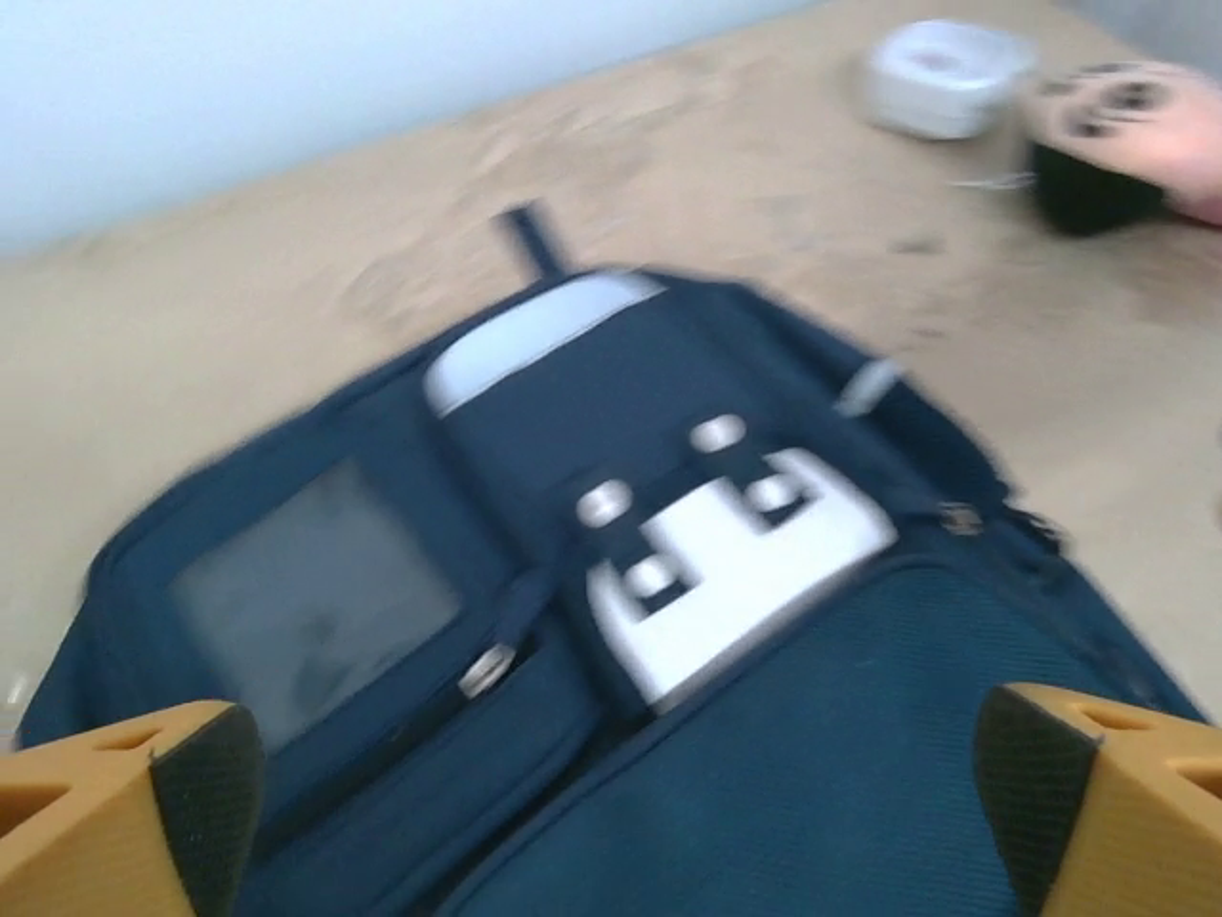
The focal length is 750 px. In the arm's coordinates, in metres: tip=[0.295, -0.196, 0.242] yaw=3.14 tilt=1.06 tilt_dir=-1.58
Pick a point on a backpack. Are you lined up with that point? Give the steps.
Backpack: at (766, 765)
Going straight down, the gripper lands at: (611, 868)
Error right in the image ≈ 0.046 m
Error up in the image ≈ 0.028 m
Image right, in the arm's axes = (cos(yaw), sin(yaw)) = (cos(3.14), sin(3.14)) = (-1.000, 0.002)
Image up, in the arm's axes = (-sin(yaw), cos(yaw)) = (-0.002, -1.000)
Move = error right × image right + error up × image up = 0.046 × (-1.000, 0.002) + 0.028 × (-0.002, -1.000) = (-0.046, -0.028) m
New position = tip + move = (0.295, -0.196) + (-0.046, -0.028) = (0.249, -0.224) m
Distance to move = √((-0.046)² + (-0.028)²) = 0.054 m
Lined up (within 0.02 m)? 0.054 ≥ 0.02, so no
